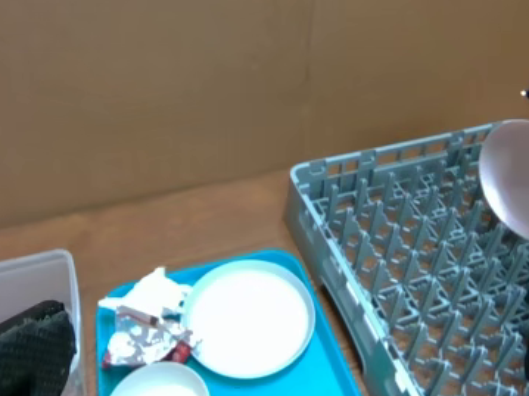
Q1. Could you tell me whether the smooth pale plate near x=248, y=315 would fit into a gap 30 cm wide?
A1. yes

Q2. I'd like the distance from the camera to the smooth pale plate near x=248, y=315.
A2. 68.7 cm

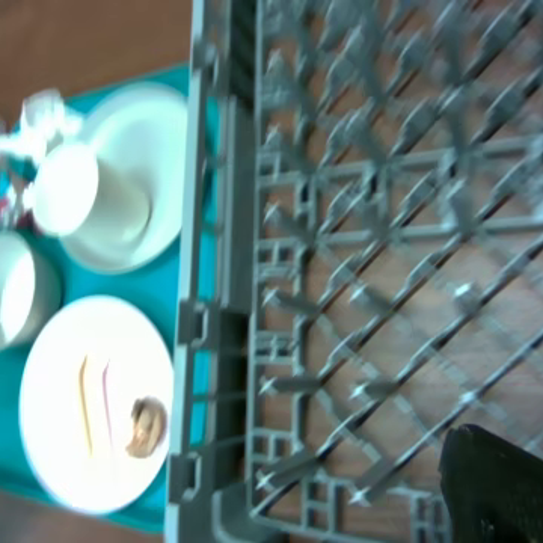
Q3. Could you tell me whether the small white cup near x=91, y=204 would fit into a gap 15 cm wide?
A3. yes

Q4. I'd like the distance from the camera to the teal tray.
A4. 45.7 cm

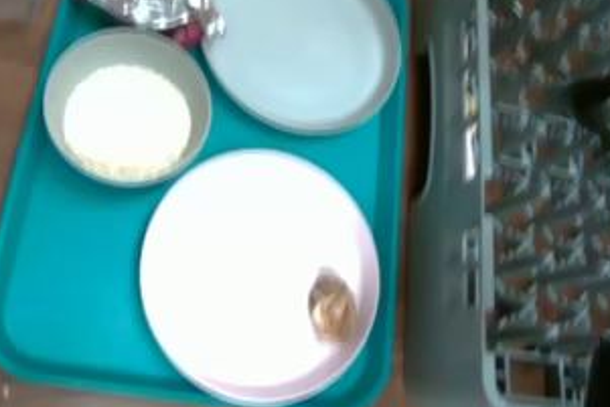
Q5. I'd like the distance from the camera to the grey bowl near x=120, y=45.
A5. 50.8 cm

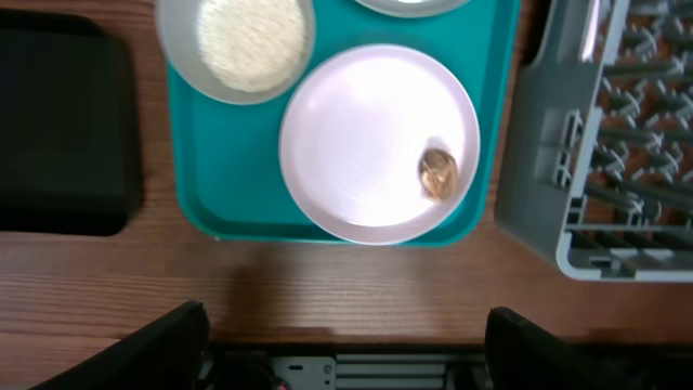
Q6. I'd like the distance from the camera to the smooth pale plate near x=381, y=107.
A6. 33.2 cm

